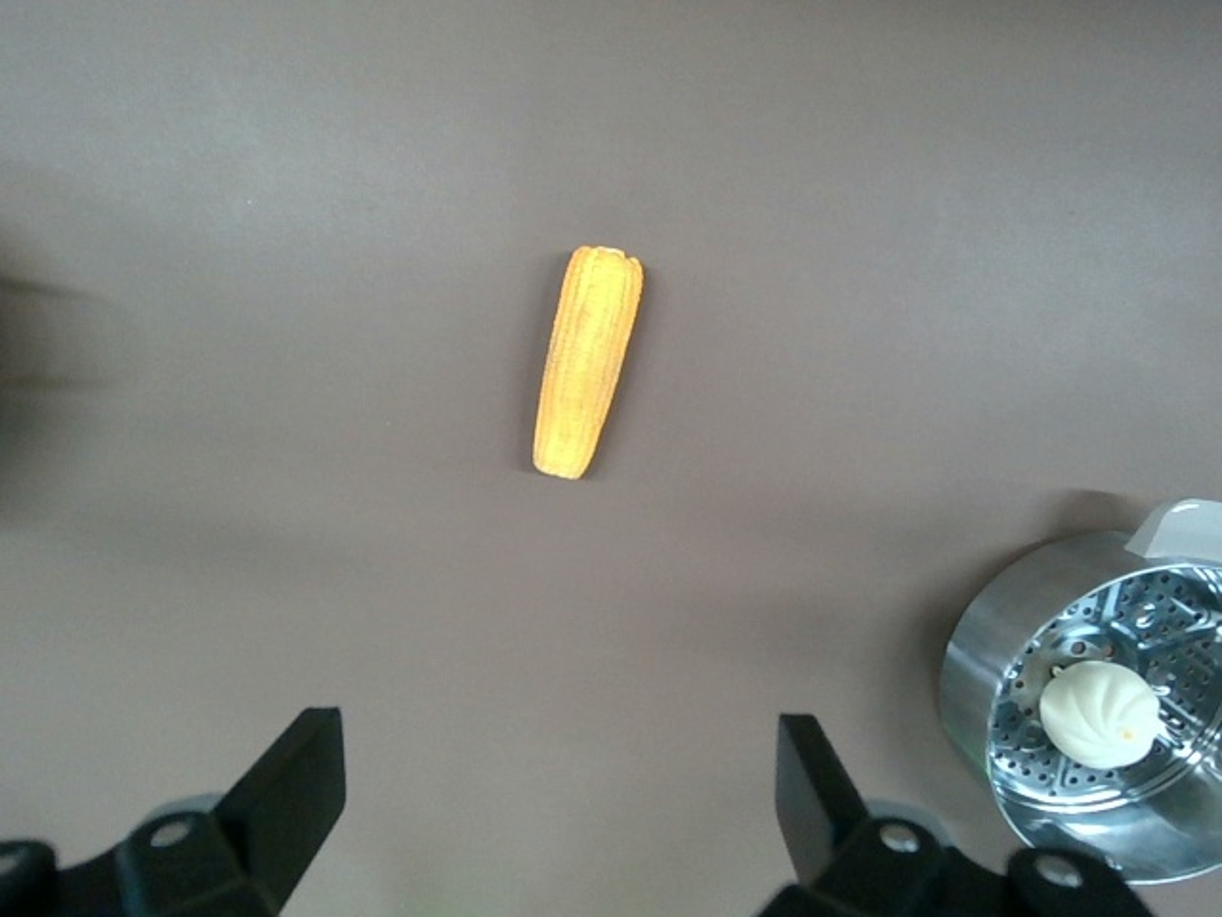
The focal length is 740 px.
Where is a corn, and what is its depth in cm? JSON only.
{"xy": [600, 295], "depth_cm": 46.9}
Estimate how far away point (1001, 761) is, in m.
0.584
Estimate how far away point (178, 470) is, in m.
0.536
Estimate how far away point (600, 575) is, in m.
0.555
